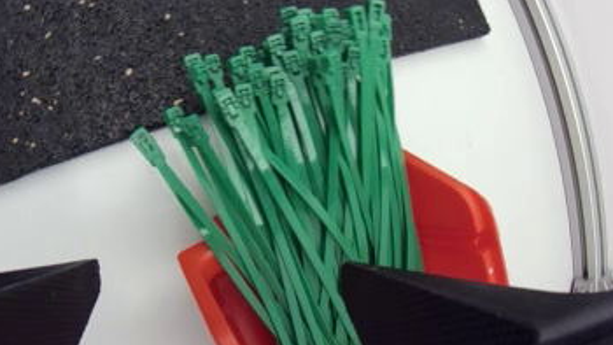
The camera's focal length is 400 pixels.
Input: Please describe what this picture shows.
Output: A bundle of green cable ties stands in a red-orange container on a white surface, with a speckled black mat behind it and black gripper fingers at the lower edges.
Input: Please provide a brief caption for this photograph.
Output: Green cable ties in a red-orange bin
Input: How far would I have to move to get from the point at (507, 11) to the box at pixel (450, 230) in a straight line?
Output: 32.1 centimetres
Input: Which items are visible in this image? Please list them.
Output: Green cable ties, a red-orange container, a speckled black mat, black gripper fingers and a metallic rail are visible.
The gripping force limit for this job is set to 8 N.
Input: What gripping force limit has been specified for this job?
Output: The specified gripping force limit is 8 N.
